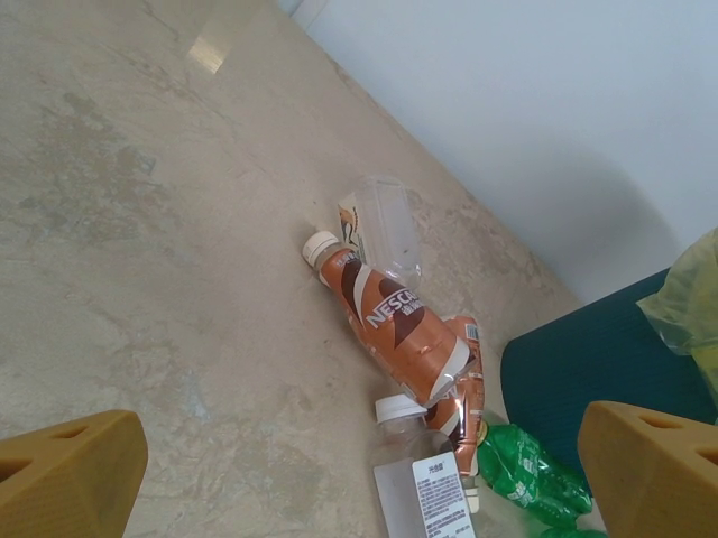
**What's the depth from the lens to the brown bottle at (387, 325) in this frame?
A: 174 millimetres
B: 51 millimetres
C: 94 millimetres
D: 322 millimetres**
D: 322 millimetres

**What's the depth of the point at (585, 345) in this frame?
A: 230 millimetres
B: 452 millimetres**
B: 452 millimetres

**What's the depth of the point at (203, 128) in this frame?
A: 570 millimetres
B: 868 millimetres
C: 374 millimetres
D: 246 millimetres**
C: 374 millimetres

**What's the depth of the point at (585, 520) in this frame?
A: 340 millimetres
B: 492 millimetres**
B: 492 millimetres

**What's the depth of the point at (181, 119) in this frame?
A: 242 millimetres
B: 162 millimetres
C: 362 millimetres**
C: 362 millimetres

